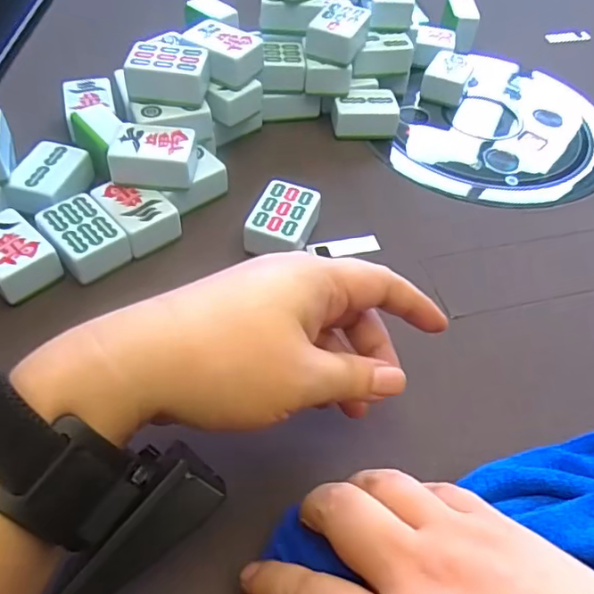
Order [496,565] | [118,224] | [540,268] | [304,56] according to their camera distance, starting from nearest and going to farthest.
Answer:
1. [496,565]
2. [118,224]
3. [540,268]
4. [304,56]

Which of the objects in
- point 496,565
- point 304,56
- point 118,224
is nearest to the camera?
point 496,565

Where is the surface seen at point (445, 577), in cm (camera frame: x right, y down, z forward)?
(4.8, 9.1, 17.9)

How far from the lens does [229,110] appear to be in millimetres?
406

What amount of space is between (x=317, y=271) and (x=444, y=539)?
11.1 centimetres

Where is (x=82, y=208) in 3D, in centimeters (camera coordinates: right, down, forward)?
(-13.9, -5.7, 35.5)

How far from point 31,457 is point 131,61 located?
289mm

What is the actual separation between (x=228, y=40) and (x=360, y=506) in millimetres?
335

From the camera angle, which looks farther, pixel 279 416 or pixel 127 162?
pixel 127 162

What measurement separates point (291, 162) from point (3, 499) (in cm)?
33.2

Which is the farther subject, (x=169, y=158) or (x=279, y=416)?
(x=169, y=158)

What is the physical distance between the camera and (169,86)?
369 mm

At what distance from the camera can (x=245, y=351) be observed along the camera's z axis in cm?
20.2

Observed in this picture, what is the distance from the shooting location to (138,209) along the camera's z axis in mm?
358

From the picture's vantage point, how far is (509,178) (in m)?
0.444

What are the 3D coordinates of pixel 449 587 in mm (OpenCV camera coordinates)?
(49, 93, 177)

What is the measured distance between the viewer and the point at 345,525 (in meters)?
0.205

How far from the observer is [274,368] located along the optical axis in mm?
206

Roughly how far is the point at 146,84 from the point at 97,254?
122 mm

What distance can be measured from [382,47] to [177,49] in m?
0.177

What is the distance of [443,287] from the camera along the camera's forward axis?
0.368m

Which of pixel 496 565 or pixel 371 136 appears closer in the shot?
pixel 496 565

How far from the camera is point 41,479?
174 mm
